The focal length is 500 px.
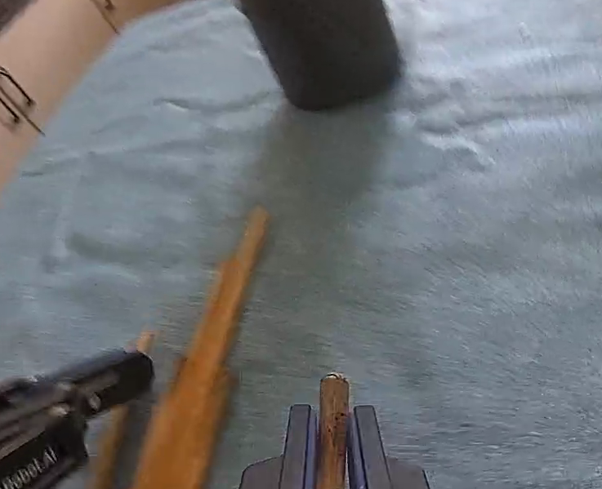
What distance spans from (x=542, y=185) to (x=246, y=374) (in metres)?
0.148

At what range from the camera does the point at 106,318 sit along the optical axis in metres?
0.249

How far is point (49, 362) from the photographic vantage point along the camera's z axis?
24.8 cm

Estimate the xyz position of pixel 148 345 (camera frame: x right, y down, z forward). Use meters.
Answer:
(-0.072, 0.047, 0.226)

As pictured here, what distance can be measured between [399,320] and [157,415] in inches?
4.25

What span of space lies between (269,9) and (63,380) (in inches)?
7.50

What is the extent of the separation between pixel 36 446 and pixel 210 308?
10.9 centimetres

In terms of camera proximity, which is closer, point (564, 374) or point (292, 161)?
point (564, 374)

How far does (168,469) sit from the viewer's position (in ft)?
0.589

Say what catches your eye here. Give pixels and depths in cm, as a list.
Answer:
- dark perforated utensil holder (325, 28): 23.3 cm

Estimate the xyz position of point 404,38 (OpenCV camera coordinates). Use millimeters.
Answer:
(64, -132, 295)

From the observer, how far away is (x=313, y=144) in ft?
0.867

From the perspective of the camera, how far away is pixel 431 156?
0.751ft

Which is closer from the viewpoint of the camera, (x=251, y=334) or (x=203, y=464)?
(x=203, y=464)

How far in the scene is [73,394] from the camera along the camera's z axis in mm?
161

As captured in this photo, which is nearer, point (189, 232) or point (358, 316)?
point (358, 316)

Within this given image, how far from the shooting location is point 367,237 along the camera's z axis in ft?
0.706

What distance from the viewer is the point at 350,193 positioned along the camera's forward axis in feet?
0.767
